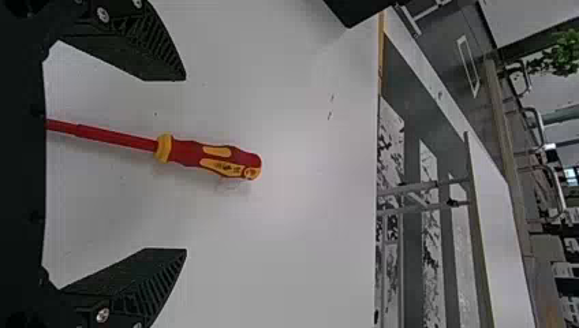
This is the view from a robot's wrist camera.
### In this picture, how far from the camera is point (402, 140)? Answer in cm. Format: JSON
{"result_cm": 254.8}

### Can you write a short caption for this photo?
A red and yellow screwdriver lies on a white table between a gripper's black fingers.

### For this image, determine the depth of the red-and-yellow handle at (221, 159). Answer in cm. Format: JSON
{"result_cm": 26.8}

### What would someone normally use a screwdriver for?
Turning screws

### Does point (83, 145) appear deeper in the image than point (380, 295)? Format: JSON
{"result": false}

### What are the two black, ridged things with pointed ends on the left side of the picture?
They are the fingers of the gripper.

